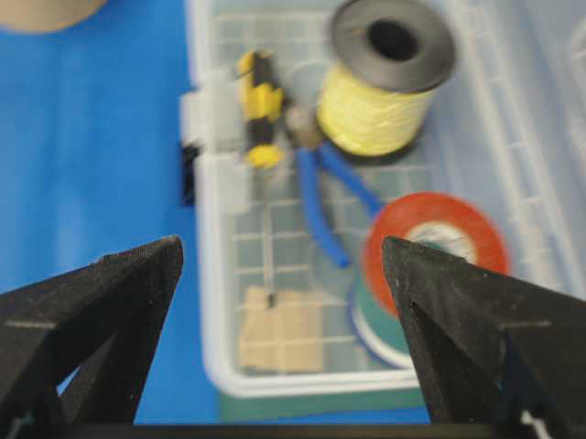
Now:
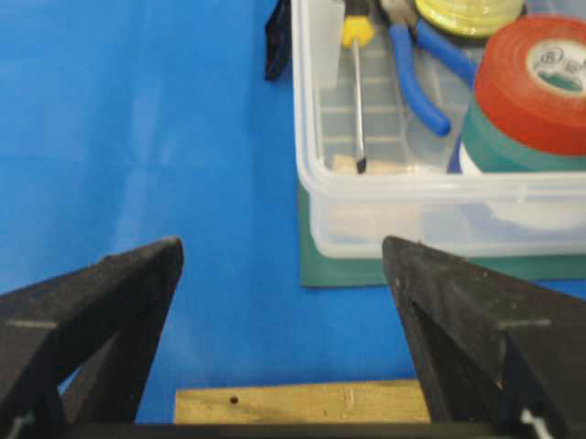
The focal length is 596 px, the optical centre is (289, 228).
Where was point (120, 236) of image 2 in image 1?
hidden
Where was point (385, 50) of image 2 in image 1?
[293, 167]
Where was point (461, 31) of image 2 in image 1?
[363, 151]
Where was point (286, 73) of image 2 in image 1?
hidden
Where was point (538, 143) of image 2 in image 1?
hidden
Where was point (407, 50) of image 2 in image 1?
[312, 174]
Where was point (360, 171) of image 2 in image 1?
[271, 305]
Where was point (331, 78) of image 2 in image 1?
[242, 203]
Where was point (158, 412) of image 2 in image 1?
out of view
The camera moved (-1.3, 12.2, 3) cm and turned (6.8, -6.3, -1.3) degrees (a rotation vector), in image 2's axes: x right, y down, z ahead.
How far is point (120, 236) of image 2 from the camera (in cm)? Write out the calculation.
Match in image 1: hidden, so can't triangulate
Depth by eye ≈ 31.2 cm
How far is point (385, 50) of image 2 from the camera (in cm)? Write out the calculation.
Match in image 1: (293, 167)
Lens distortion: small
Without the rotation = (293, 167) rotated by (-6.8, 6.3, 1.3) degrees = (359, 239)
Parallax in y = 239 − 50 = 189 px
Pixels from centre = 239 − 228 = 11 px
Depth = (focal length × move down − pixels from centre × move ahead) / parallax = (596 × 12.2 − 11 × 3) / 189 = (7271.2 − 33) / 189 = 7238.2 / 189 = 38.3 cm
